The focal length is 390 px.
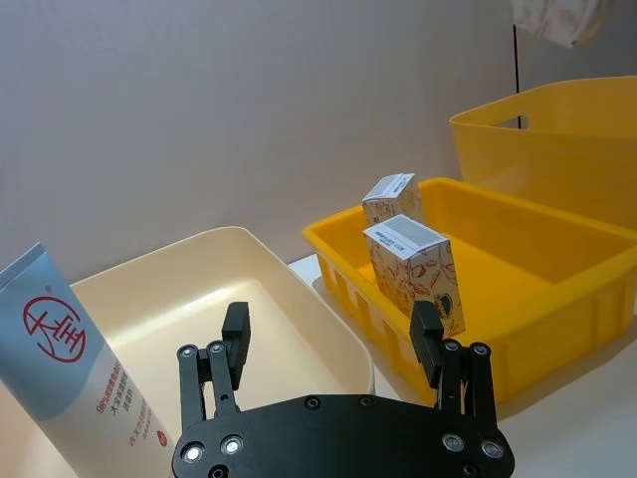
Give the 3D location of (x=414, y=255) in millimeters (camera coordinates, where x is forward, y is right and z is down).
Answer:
(249, 62, 9)

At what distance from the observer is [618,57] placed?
2.012ft

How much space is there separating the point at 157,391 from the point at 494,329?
11.47 inches

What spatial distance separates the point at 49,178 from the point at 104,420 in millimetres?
294

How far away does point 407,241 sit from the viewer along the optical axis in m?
0.265

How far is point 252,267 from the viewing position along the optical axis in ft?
1.504

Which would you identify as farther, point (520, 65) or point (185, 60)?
point (520, 65)

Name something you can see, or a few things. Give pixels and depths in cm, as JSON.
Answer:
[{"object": "cream bin", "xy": [220, 270], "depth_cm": 47.3}, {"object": "red round logo", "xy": [70, 359], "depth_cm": 19.7}]

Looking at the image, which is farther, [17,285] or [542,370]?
[542,370]

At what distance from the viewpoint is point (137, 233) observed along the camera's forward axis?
0.440m

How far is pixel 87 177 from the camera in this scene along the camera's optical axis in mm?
403

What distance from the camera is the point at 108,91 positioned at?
384mm

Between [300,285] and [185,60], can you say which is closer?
[300,285]

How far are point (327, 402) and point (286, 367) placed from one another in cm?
21.6

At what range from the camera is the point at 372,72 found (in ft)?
1.567

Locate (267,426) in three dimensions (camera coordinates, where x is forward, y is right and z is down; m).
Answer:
(0.118, -0.015, 0.056)

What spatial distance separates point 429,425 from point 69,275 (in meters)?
0.437

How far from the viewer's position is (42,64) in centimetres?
35.8
